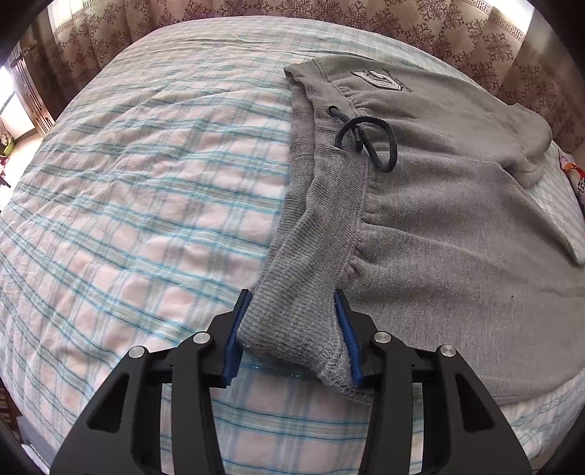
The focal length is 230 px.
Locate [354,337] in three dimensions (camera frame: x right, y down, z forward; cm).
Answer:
(2.5, 3.8, 8.0)

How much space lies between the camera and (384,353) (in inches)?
2.68

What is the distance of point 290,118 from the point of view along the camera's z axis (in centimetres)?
19.1

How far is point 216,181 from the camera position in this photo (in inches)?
6.32

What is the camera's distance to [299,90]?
0.19 m

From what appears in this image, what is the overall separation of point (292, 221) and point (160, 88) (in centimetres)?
25.8

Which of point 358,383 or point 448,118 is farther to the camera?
point 448,118

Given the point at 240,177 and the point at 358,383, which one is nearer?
the point at 358,383

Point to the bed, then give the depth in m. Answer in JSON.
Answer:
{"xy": [128, 183], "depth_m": 0.156}

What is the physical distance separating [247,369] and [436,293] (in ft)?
0.41

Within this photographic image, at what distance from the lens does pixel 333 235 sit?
12.4 centimetres

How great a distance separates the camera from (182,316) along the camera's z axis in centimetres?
11.3

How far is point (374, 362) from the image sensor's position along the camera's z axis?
2.65 inches

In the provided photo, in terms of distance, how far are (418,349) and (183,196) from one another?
0.568 ft

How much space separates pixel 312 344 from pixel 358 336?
0.82 inches

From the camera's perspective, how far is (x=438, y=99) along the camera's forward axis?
9.83 inches

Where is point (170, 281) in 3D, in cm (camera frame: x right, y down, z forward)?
(-7.4, 2.6, 12.4)

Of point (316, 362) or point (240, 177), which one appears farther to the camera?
point (240, 177)
